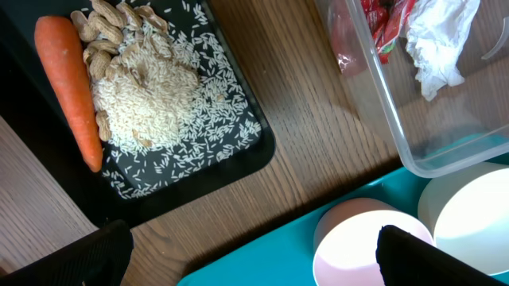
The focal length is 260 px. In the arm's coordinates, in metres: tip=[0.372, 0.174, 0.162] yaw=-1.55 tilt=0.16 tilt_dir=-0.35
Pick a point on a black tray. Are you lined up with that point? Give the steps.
Black tray: at (30, 111)
Spot straight below the gripper: (244, 127)
Error right in the image ≈ -0.188 m
Error up in the image ≈ 0.018 m
Image right, in the arm's axes = (cos(yaw), sin(yaw)) = (cos(-1.55), sin(-1.55)) = (0.021, -1.000)
Image up, in the arm's axes = (-sin(yaw), cos(yaw)) = (1.000, 0.021)
Move = error right × image right + error up × image up = -0.188 × (0.021, -1.000) + 0.018 × (1.000, 0.021) = (0.014, 0.188) m
Target = tip + move = (0.372, 0.174) + (0.014, 0.188) = (0.386, 0.362) m
Length of the move = √(0.014² + 0.188²) = 0.189 m
Lined up (within 0.02 m)? 0.189 ≥ 0.02, so no
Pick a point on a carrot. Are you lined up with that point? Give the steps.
Carrot: at (57, 39)
Spot straight below the gripper: (244, 127)
Error right in the image ≈ -0.144 m
Error up in the image ≈ 0.077 m
Image right, in the arm's axes = (cos(yaw), sin(yaw)) = (cos(-1.55), sin(-1.55)) = (0.021, -1.000)
Image up, in the arm's axes = (-sin(yaw), cos(yaw)) = (1.000, 0.021)
Move = error right × image right + error up × image up = -0.144 × (0.021, -1.000) + 0.077 × (1.000, 0.021) = (0.074, 0.146) m
Target = tip + move = (0.372, 0.174) + (0.074, 0.146) = (0.446, 0.320) m
Length of the move = √(0.074² + 0.146²) = 0.164 m
Lined up (within 0.02 m)? 0.164 ≥ 0.02, so no
